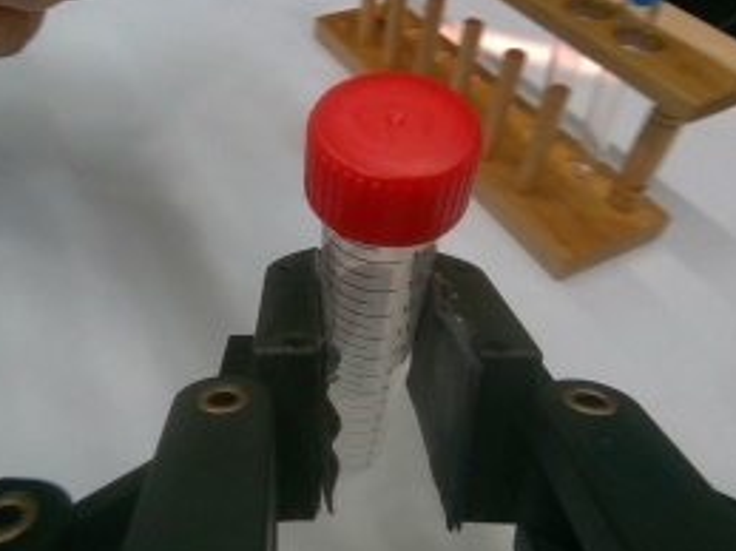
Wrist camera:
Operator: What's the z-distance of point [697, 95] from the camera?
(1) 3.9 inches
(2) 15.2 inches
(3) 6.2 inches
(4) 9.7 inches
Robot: 4
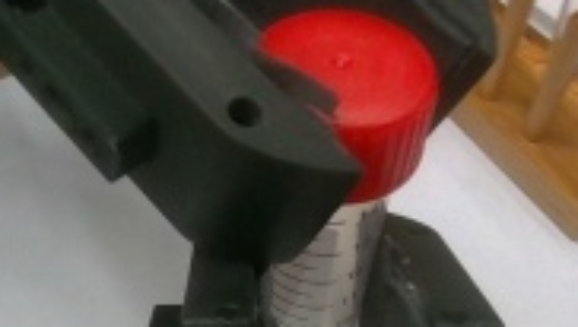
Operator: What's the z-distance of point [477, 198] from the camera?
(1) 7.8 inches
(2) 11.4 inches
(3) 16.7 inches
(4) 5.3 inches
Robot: 2
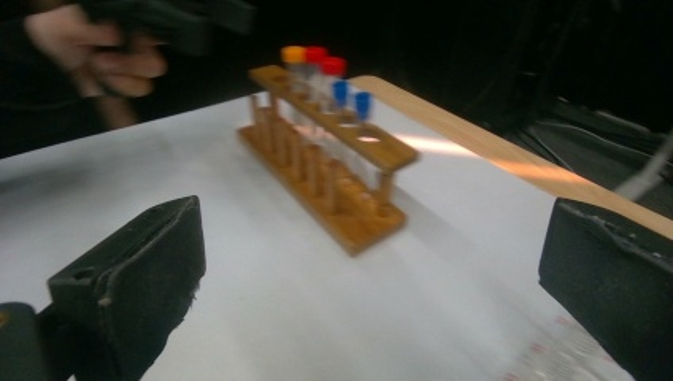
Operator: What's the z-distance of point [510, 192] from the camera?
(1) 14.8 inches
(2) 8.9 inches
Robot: 1
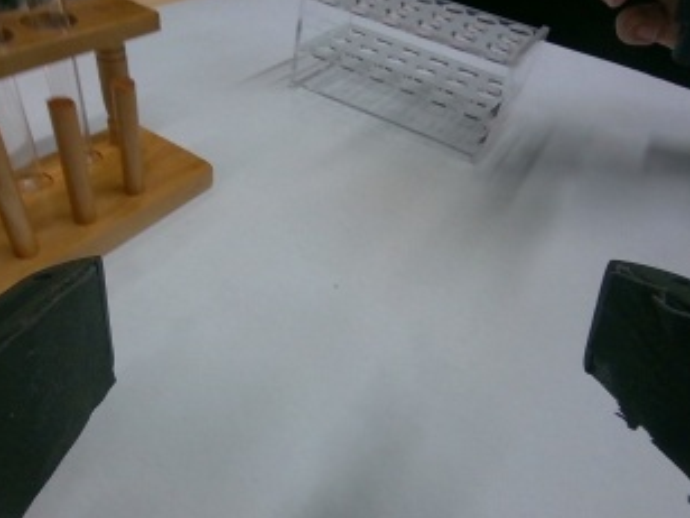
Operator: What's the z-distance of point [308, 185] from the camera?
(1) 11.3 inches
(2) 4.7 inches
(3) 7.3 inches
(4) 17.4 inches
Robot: 1
